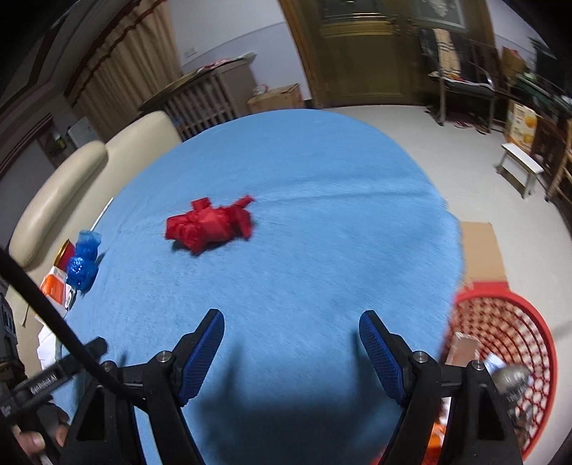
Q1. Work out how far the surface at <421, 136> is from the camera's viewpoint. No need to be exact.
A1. 131 centimeters.

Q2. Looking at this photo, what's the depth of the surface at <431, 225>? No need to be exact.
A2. 17 centimeters.

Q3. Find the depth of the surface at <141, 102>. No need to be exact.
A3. 207 centimeters.

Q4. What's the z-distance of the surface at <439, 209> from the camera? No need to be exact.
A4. 19 centimeters.

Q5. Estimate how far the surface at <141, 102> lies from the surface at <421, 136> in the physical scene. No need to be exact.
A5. 349 centimeters.

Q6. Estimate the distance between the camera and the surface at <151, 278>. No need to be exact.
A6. 24 centimeters.

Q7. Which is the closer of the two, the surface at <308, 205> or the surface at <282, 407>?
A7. The surface at <282, 407>.

